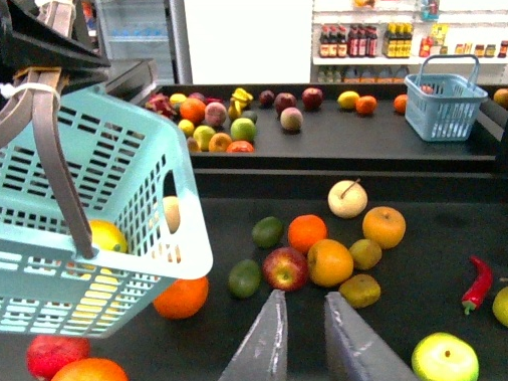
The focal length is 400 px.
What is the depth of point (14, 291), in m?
0.36
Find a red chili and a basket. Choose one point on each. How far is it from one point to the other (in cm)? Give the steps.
Red chili: at (473, 297), depth: about 66.2 cm
Basket: at (442, 115), depth: about 130.4 cm
Offset across the image: about 51.8 cm
Depth offset = 130.4 - 66.2 = 64.2 cm
Straight-line distance = sqrt(offset across the image^2 + depth offset^2) = sqrt(51.8^2 + 64.2^2) = 82.5 cm
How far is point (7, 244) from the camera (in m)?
0.30
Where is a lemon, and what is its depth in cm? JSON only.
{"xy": [347, 100], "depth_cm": 164.9}
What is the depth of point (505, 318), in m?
0.62
